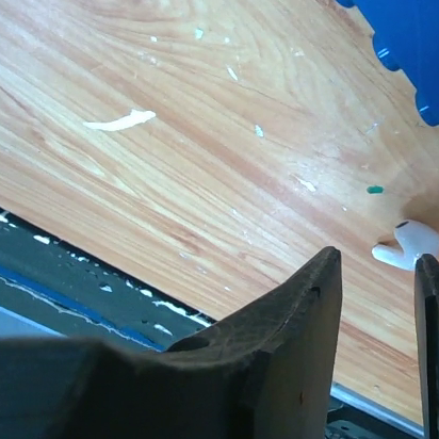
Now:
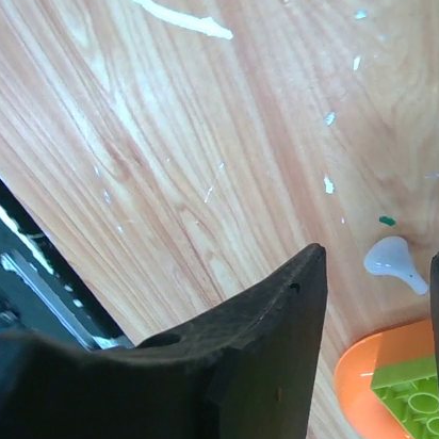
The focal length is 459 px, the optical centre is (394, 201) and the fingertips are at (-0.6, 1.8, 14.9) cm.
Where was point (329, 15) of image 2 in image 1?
[183, 50]
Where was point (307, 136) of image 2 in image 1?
[258, 154]
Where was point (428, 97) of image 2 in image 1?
[302, 61]
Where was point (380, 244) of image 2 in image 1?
[388, 213]
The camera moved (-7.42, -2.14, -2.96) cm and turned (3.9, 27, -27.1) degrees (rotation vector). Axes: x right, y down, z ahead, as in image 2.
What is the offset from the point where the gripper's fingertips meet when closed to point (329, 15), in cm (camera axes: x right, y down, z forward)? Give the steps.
In image 1: (183, 50)
Lens distortion: small
Corrected for the turn = (183, 50) rotated by (-3.9, -27, 27.1) degrees = (-17, -131)
Disparity in x = -17 − 329 = -346 px
Pixels from centre = -17 − 394 = -411 px
Depth = (focal length × move right − pixels from centre × move ahead) / disparity = (459 × (-7.42) − (-411) × (-2.96)) / (-346) = (-3405.78 − 1216.56) / (-346) = -4622.34 / (-346) = 13.4 cm
Right of the camera = (x − centre x) × depth / focal length = (329 − 394) × 13.4 / 459 = -1.9 cm
Down from the camera = (y − centre y) × depth / focal length = (15 − 201) × 13.4 / 459 = -5.4 cm
From the fingertips = (right, down, depth) − fingertips = (-1.9, -5.4, 13.4) − (-0.6, 1.8, 14.9) = (-1.3, -7.2, -1.5) cm
Would the fingertips close on that exact spot? no
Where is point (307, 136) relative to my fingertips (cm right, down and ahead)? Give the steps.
In image 1: (258, 154)
Lens distortion: small
Corrected for the turn = (258, 154) rotated by (-3.9, -27, 27.1) degrees = (18, 43)
Disparity in x = 18 − 307 = -289 px
Pixels from centre = 18 − 394 = -376 px
Depth = (focal length × move right − pixels from centre × move ahead) / disparity = (459 × (-7.42) − (-376) × (-2.96)) / (-289) = (-3405.78 − 1112.96) / (-289) = -4518.74 / (-289) = 15.6 cm
Right of the camera = (x − centre x) × depth / focal length = (307 − 394) × 15.6 / 459 = -3.0 cm
Down from the camera = (y − centre y) × depth / focal length = (136 − 201) × 15.6 / 459 = -2.2 cm
From the fingertips = (right, down, depth) − fingertips = (-3.0, -2.2, 15.6) − (-0.6, 1.8, 14.9) = (-2.4, -4.0, 0.7) cm
Would the fingertips close on that exact spot? no
